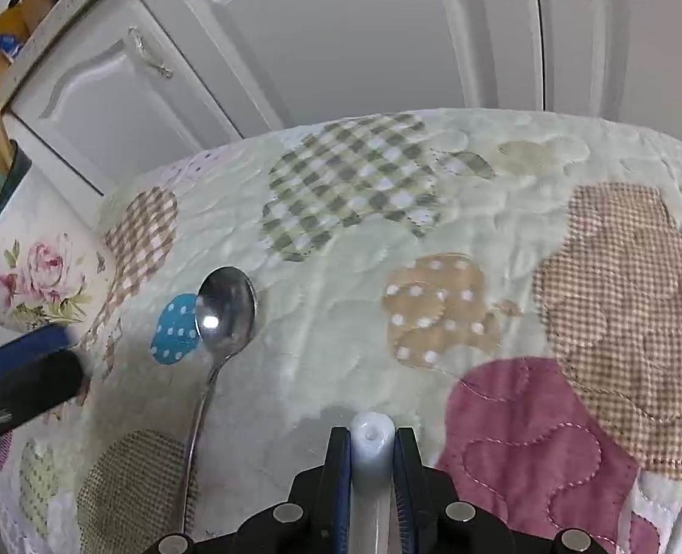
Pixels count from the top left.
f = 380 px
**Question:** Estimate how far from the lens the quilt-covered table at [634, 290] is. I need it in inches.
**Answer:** Around 4.5in.

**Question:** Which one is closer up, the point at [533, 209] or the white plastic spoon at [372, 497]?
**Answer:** The white plastic spoon at [372, 497].

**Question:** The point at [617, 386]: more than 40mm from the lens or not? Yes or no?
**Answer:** Yes.

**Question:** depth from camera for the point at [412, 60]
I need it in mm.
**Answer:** Around 392mm.

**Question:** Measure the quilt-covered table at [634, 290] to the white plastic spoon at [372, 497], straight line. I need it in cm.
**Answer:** Around 12.6cm.

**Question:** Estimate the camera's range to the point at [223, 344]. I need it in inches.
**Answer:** Around 6.4in.

